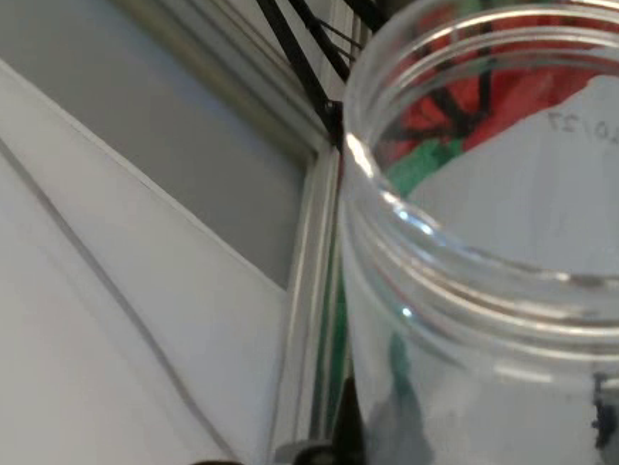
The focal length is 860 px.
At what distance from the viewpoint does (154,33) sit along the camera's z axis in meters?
1.077

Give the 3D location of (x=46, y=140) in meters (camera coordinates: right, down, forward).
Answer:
(-0.248, -0.087, 0.826)

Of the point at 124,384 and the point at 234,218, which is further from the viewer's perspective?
the point at 234,218

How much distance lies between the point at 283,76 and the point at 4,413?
24.85 inches

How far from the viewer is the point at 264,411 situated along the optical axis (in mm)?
838

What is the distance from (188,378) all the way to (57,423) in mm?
152

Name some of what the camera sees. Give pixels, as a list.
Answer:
- jar [560, 253]

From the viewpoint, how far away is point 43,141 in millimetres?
821

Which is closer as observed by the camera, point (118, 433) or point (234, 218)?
point (118, 433)

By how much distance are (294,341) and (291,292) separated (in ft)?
0.284

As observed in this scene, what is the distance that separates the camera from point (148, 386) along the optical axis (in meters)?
0.759

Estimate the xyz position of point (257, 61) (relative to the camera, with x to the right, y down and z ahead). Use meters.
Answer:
(-0.067, -0.221, 1.131)

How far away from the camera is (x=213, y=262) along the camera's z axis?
922 millimetres

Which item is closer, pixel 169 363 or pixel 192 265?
pixel 169 363

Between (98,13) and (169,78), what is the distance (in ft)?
0.350

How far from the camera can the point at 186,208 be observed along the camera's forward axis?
3.072 ft

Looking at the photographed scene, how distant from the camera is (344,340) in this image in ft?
2.881

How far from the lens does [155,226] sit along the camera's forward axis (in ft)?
2.889
